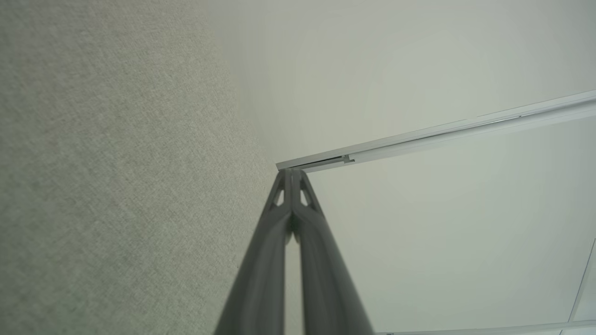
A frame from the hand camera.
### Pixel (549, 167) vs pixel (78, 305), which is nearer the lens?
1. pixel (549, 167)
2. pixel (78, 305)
2

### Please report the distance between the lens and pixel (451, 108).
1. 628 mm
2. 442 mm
1

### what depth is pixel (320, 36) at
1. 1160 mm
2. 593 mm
2

